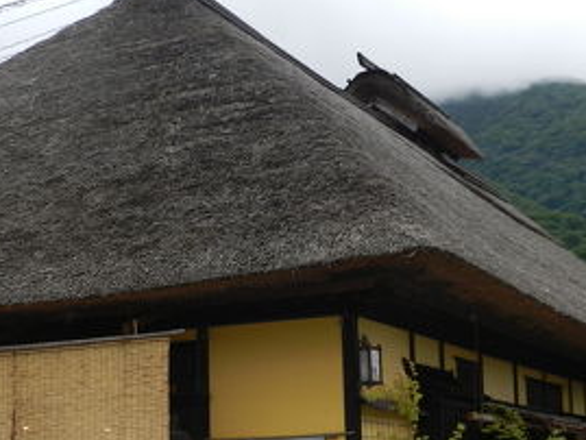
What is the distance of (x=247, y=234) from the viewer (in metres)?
10.5

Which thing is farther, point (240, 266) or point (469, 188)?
point (469, 188)

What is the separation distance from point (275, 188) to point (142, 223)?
1.38m

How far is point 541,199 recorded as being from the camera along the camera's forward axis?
6986cm

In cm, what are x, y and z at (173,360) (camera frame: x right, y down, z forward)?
(-118, 138, 1151)

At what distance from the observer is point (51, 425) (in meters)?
11.0

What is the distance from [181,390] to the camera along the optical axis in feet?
37.2

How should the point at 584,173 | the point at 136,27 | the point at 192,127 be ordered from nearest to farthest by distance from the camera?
1. the point at 192,127
2. the point at 136,27
3. the point at 584,173

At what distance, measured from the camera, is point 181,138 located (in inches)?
500

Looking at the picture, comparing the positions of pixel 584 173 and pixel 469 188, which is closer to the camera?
pixel 469 188

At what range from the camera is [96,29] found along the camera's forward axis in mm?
16837

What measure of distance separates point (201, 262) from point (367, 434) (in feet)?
7.22

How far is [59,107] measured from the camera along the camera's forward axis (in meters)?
14.8

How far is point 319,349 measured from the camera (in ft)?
35.5

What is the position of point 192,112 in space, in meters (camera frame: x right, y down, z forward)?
(-1.11, -1.19, 13.13)

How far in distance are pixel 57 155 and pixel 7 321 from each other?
2463 mm

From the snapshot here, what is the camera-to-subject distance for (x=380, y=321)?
11.5 meters

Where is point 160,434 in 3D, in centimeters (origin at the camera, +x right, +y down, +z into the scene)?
(-119, 193, 1044)

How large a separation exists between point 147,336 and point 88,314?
1121mm

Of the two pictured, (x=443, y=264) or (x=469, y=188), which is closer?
(x=443, y=264)

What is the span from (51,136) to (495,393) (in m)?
6.22

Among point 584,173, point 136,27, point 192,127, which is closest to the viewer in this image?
point 192,127

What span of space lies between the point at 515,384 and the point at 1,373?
695 centimetres
